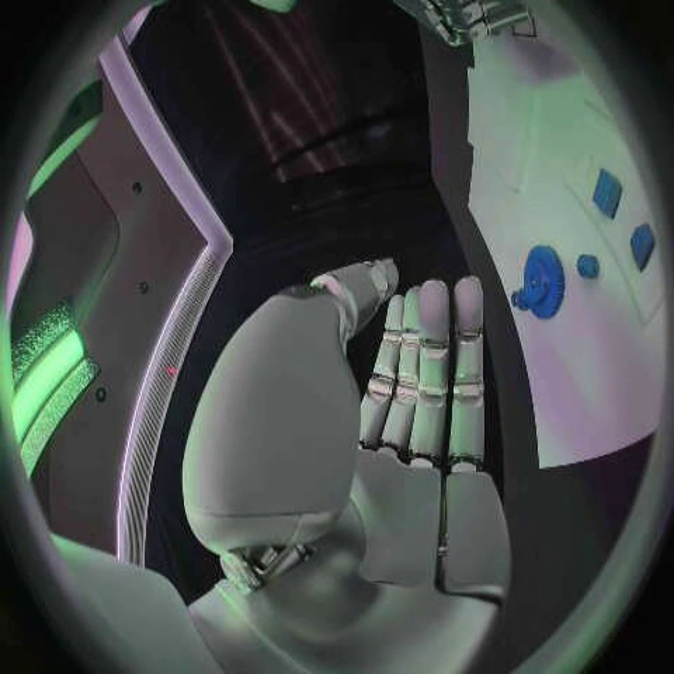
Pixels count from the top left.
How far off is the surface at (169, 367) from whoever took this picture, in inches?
33.6 inches
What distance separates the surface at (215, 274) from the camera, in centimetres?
120.5 centimetres
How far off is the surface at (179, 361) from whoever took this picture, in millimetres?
913 millimetres
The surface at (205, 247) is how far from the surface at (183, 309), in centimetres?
43.7 centimetres
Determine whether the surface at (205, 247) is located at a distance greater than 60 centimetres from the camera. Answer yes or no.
Yes
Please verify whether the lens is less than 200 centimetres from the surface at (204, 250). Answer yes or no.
Yes
